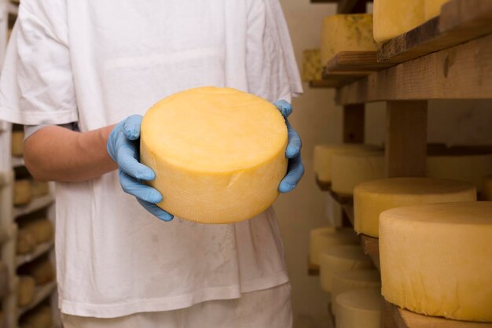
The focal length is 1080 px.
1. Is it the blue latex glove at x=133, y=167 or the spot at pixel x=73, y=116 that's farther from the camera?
That's the spot at pixel x=73, y=116.
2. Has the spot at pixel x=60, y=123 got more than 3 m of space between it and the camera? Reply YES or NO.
NO.
